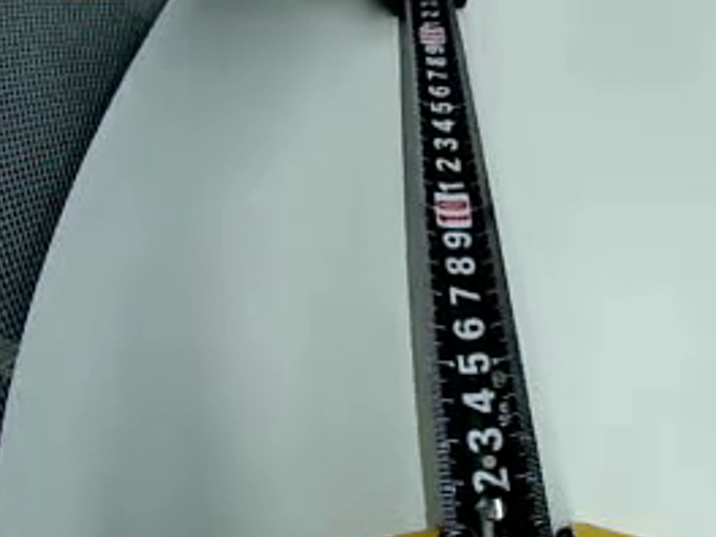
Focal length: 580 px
Prompt: what's the real distance point column 465, row 481 to point column 484, row 261
Response: Close to 64 mm.

Prompt: Can you tell how far the black blade at column 459, row 321 is from the camera?
Response: Maybe 151 mm.

